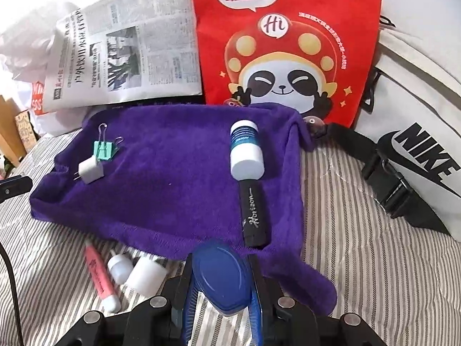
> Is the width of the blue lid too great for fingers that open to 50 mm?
no
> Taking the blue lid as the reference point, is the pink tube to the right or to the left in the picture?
left
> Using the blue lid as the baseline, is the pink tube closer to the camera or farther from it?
farther
